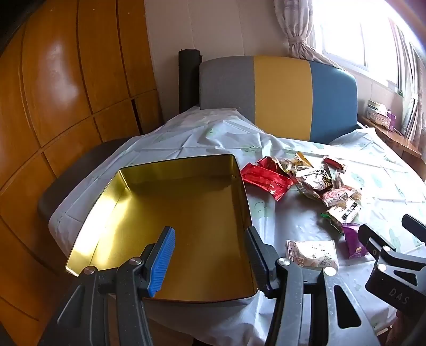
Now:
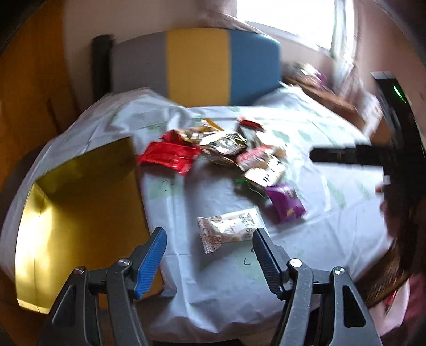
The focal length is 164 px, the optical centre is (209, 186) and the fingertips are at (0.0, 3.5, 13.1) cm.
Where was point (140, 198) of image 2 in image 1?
[235, 212]
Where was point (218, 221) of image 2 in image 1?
[303, 246]
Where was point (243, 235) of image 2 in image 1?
[320, 262]
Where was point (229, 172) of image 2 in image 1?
[314, 205]
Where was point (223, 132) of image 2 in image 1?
[313, 168]
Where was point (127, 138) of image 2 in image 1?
[229, 155]
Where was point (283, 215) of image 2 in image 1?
[352, 252]
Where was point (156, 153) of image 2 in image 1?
[253, 175]
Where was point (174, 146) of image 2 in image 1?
[271, 173]
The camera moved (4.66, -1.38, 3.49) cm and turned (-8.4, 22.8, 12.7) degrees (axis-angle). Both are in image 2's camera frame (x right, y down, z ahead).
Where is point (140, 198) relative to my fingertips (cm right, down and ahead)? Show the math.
Same point in image 1: (235, 212)
Lens distortion: too large to triangulate
Depth: about 24.5 cm
Right of the camera: about -10.9 cm
Down from the camera: about 1.9 cm
From the fingertips = (right, down, depth) - fingertips = (-10.9, 1.9, 24.5) - (0.0, 3.5, 13.1) = (-10.9, -1.6, 11.4) cm
Is that point where the fingertips would close? no
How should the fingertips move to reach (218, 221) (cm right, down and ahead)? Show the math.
Same point in image 1: (303, 246)
Lens distortion: too large to triangulate
Depth: about 20.2 cm
Right of the camera: about 1.2 cm
Down from the camera: about 4.5 cm
From the fingertips = (right, down, depth) - fingertips = (1.2, 4.5, 20.2) - (0.0, 3.5, 13.1) = (1.2, 1.0, 7.1) cm
Is that point where the fingertips would close? no
